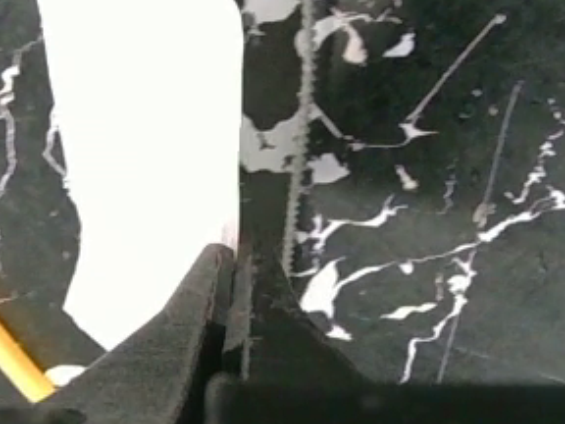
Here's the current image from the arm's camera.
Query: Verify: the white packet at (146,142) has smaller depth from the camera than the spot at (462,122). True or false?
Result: False.
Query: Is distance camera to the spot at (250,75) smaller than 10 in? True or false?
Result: True.
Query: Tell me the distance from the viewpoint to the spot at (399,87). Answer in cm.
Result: ~14.7 cm.
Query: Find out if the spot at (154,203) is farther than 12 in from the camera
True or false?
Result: False.
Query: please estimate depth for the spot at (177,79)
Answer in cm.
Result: ~16.0 cm.
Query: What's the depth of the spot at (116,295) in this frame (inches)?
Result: ~8.1 in.
